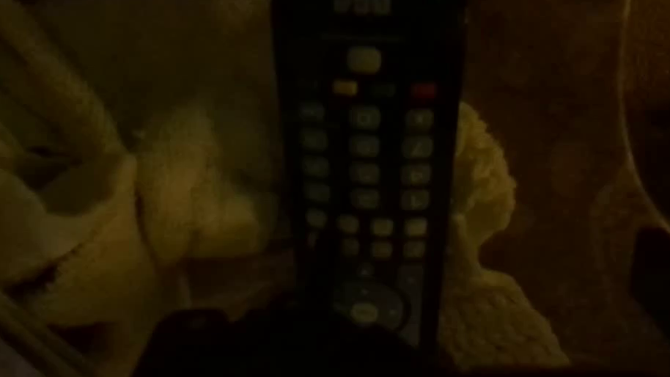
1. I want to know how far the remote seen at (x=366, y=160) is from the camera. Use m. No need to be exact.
Measured from the camera, the remote seen at (x=366, y=160) is 0.15 m away.
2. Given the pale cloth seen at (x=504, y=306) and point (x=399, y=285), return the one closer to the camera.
The pale cloth seen at (x=504, y=306) and point (x=399, y=285) differ in depth, and the closer of them is point (x=399, y=285).
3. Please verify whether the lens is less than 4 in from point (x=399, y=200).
No
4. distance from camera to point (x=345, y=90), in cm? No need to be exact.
The z-distance from the camera to point (x=345, y=90) is 14 cm.
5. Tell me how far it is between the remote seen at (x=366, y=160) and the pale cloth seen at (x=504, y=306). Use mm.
Going straight from the remote seen at (x=366, y=160) to the pale cloth seen at (x=504, y=306) covers 95 mm.
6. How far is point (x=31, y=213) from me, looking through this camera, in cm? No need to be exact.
Seen from the camera, point (x=31, y=213) lies at a depth of 13 cm.
